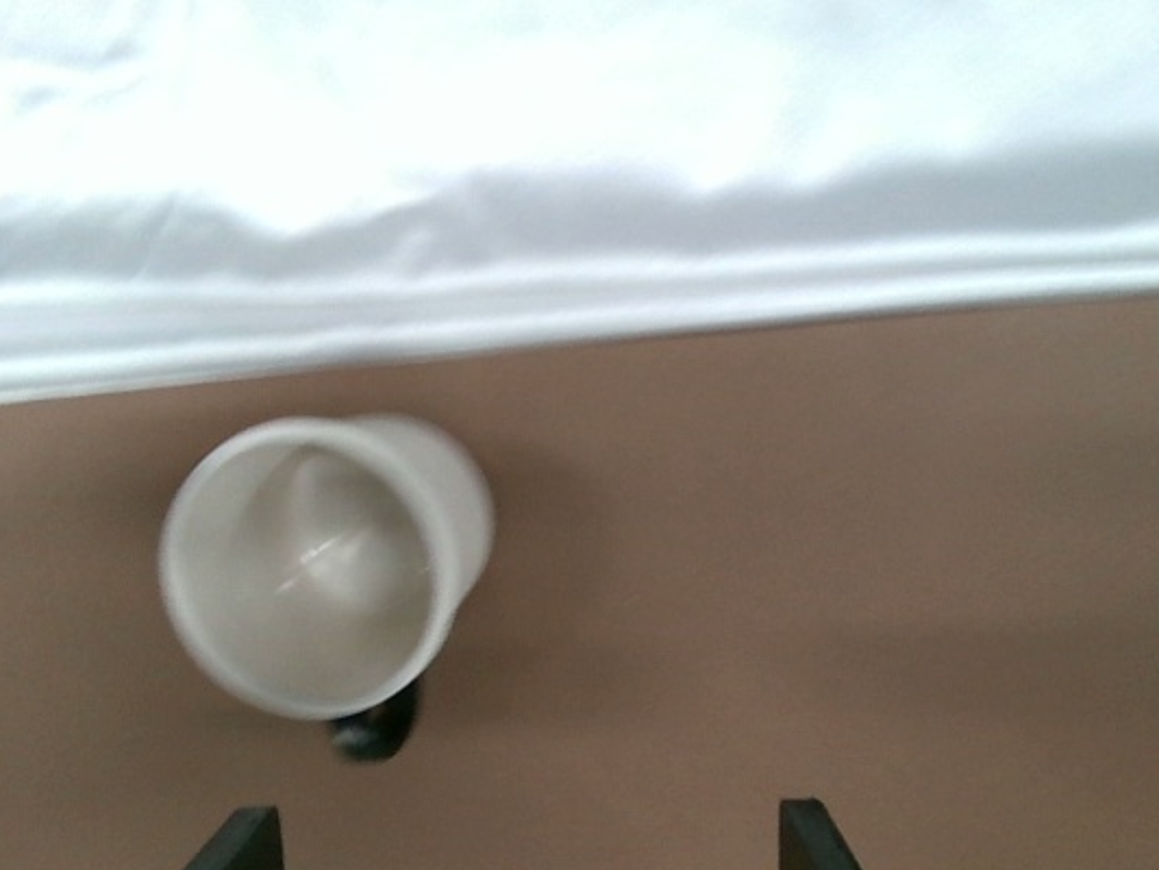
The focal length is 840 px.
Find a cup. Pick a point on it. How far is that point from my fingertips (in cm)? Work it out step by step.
Where the fingertips would meet: pixel (534, 814), depth: about 16.4 cm
Cup: pixel (327, 542), depth: about 34.2 cm
Forward = object depth - fingertip depth = 34.2 - 16.4 = 17.8 cm
Right of the fingertips: about -9.6 cm
Down from the fingertips: about -4.6 cm
Total distance = sqrt(forward^2 + right^2 + down^2) = sqrt(17.8^2 + (-9.6)^2 + (-4.6)^2) = 20.7 cm
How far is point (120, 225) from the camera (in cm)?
33.2
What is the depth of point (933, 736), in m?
0.338
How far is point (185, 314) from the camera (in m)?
0.337
